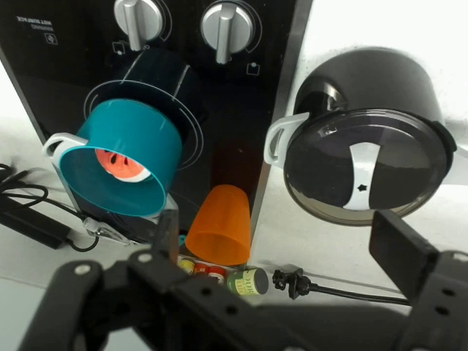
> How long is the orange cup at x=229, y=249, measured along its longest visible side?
close to 100 mm
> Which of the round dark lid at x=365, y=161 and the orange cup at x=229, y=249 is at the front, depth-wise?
I'd say the round dark lid.
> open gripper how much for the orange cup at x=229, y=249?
About 69 mm.
